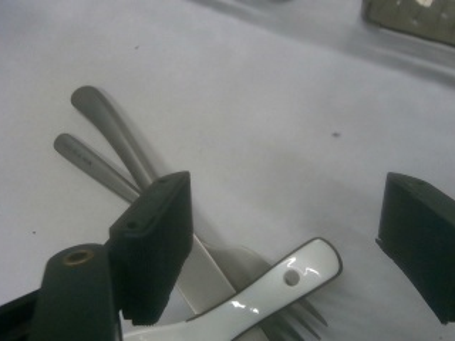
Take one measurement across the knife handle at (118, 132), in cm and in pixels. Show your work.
Physical span: about 1.4 cm
Edge pixels: (108, 141), (126, 126)
Span in the image = sqrt((126 - 108)^2 + (141 - 126)^2) = 23 px
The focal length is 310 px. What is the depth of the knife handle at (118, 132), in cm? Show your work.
Distance = focal length * physical span / span in the image = 310 * 1.4 / 23 = 18.9 cm
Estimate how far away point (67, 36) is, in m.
0.227
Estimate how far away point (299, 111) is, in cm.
16.7
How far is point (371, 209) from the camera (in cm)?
14.3
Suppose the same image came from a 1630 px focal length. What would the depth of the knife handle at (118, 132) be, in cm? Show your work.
Distance = focal length * physical span / span in the image = 1630 * 1.4 / 23 = 99.2 cm
